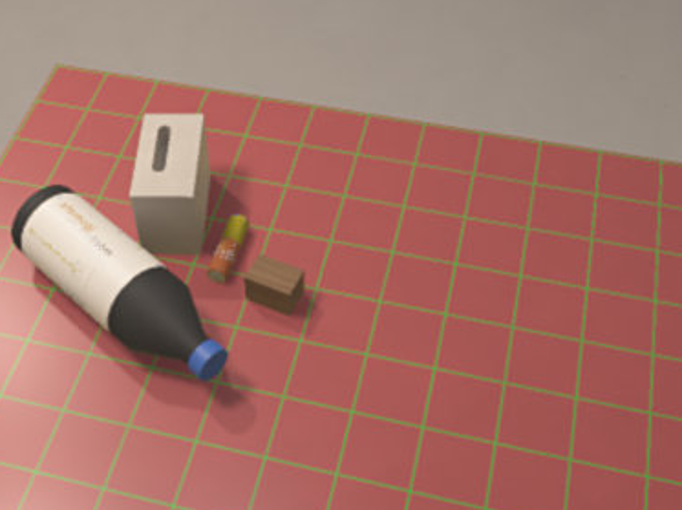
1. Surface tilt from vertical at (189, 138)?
Approximately 89°.
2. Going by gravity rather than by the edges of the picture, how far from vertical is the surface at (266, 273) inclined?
Approximately 89°.
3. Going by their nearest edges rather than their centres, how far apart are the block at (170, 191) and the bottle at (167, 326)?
Approximately 0.014 m.
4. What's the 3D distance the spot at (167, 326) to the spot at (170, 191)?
Approximately 0.124 m.
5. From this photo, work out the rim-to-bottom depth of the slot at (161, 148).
Approximately 0.023 m.
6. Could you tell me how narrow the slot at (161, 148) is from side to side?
Approximately 0.012 m.
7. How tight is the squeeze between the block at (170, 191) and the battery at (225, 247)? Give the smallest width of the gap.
Approximately 0.015 m.
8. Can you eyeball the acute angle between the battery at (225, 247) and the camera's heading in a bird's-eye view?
Approximately 12°.
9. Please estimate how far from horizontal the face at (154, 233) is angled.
Approximately 90°.
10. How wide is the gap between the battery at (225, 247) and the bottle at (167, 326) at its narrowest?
Approximately 0.038 m.
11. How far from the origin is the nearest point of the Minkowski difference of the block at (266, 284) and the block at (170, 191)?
Approximately 0.058 m.
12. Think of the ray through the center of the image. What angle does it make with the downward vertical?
Approximately 39°.
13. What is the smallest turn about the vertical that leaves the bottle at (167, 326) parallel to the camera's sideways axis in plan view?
Approximately 42°.
